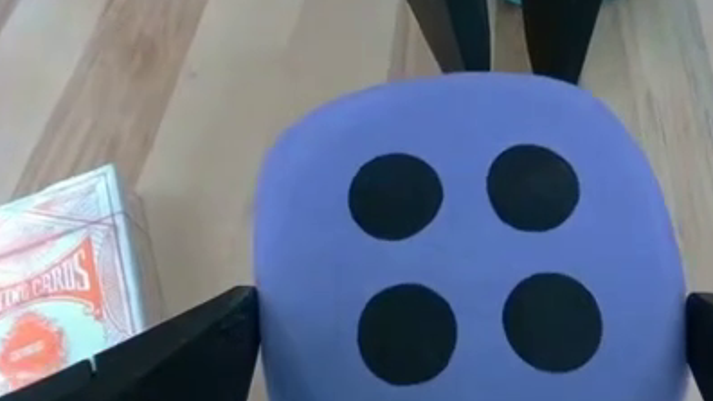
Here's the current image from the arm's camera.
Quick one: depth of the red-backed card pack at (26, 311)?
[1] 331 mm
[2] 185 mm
[2] 185 mm
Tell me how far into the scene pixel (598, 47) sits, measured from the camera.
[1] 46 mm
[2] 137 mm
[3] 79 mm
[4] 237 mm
[4] 237 mm
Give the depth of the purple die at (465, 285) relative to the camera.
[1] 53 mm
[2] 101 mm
[2] 101 mm
